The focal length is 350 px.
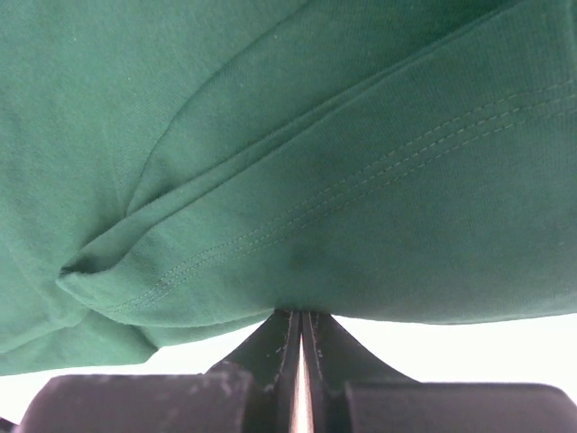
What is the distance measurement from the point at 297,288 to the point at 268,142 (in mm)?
46

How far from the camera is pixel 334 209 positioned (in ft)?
0.316

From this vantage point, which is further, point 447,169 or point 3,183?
point 3,183

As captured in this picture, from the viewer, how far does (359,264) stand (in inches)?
4.06

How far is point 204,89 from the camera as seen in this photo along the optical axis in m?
0.095

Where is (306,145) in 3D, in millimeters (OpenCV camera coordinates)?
(4, -21, 90)

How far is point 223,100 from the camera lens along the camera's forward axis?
0.093 m

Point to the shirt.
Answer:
[270, 135]

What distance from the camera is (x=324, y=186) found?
94 mm

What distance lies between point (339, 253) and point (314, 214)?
15 mm

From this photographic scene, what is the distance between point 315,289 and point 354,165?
1.61 inches

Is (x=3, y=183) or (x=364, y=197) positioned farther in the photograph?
(x=3, y=183)

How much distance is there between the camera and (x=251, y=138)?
95mm

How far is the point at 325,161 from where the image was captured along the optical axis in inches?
3.58

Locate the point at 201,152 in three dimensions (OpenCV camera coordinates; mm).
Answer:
(-25, -21, 99)

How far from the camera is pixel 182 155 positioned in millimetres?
101
